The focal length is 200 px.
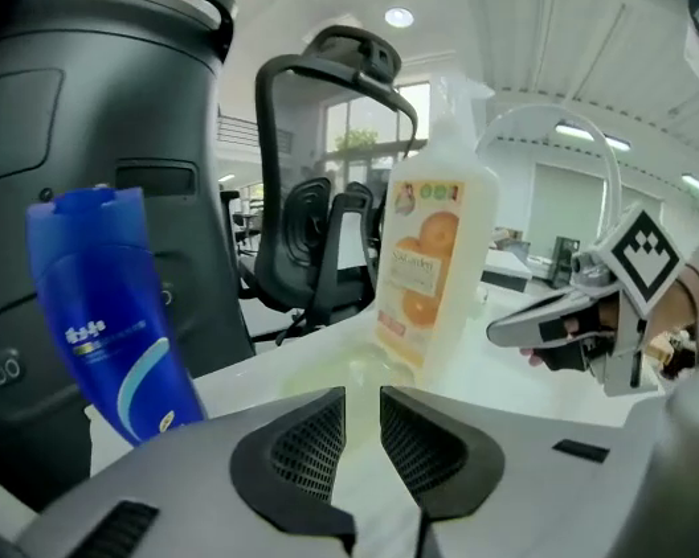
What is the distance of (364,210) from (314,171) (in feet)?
0.574

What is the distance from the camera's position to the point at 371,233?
0.729 metres

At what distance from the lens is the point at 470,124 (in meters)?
0.137

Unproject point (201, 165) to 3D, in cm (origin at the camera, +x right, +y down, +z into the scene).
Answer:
(-23.6, -18.3, 26.1)

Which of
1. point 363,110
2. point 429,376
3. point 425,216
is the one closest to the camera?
point 425,216

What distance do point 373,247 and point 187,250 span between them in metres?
0.600

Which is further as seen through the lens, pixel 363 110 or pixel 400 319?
pixel 363 110

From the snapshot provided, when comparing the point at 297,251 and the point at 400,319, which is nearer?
the point at 400,319

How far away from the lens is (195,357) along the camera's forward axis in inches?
10.71

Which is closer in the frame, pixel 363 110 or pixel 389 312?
pixel 389 312

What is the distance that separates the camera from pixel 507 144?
2.744m

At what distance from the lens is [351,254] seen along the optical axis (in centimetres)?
57.6

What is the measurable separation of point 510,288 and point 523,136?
13.213ft

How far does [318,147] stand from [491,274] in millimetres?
848

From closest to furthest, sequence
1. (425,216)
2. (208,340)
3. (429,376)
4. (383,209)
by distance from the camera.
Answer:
(425,216) < (429,376) < (208,340) < (383,209)

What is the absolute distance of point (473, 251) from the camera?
5.64 inches

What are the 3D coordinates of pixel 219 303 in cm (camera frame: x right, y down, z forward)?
(-22.5, 4.0, 31.3)

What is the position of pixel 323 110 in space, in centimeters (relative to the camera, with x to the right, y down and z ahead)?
(-6.7, -40.8, 40.8)

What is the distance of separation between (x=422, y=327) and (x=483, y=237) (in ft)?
0.315

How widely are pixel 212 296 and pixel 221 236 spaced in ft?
0.347

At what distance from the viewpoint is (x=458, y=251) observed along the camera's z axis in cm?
14.2

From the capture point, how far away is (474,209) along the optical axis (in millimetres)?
132

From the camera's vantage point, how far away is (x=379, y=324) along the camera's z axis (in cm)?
22.0
